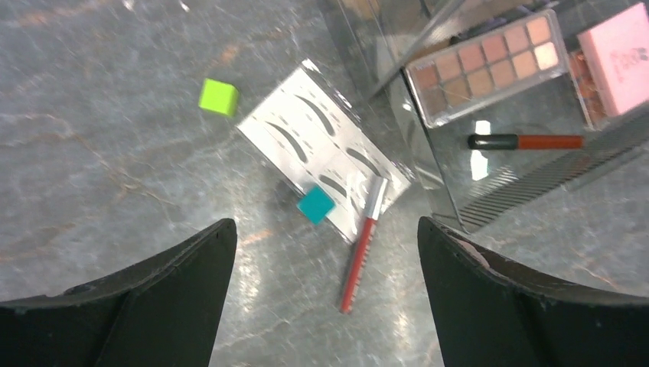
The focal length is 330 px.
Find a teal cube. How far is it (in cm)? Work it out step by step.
Pixel: (315, 205)
Edge pixels: (305, 215), (327, 194)
Size in pixels = √((327 - 305)² + (215 - 194)²) = 30 px
Actual size ≈ 2.6 cm
Depth = focal length · actual size / size in pixels = 330 · 2.6 / 30 = 28.6 cm
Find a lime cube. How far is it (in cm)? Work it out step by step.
Pixel: (218, 98)
Edge pixels: (215, 112), (223, 82)
Size in pixels = √((223 - 215)² + (112 - 82)²) = 31 px
Actual size ≈ 2.6 cm
Depth = focal length · actual size / size in pixels = 330 · 2.6 / 31 = 27.7 cm
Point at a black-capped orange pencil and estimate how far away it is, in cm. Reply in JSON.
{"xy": [527, 142], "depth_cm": 26.4}
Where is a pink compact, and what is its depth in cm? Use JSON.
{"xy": [620, 57], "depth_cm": 25.8}
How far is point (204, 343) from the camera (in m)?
0.109
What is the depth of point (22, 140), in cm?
28.3
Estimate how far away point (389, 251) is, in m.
0.319
